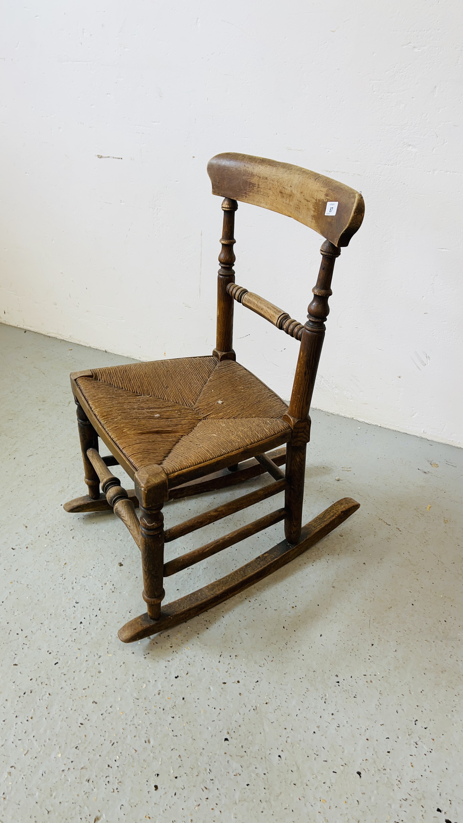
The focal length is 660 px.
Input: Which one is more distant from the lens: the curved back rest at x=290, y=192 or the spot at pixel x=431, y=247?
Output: The spot at pixel x=431, y=247.
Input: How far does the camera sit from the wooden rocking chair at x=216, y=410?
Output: 143.5 cm.
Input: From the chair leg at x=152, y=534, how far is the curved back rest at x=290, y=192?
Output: 71.3 cm.
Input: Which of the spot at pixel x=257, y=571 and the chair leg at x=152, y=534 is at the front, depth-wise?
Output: The chair leg at x=152, y=534.
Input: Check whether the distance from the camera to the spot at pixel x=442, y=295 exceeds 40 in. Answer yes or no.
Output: Yes.
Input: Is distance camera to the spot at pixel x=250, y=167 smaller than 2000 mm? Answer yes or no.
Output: Yes.
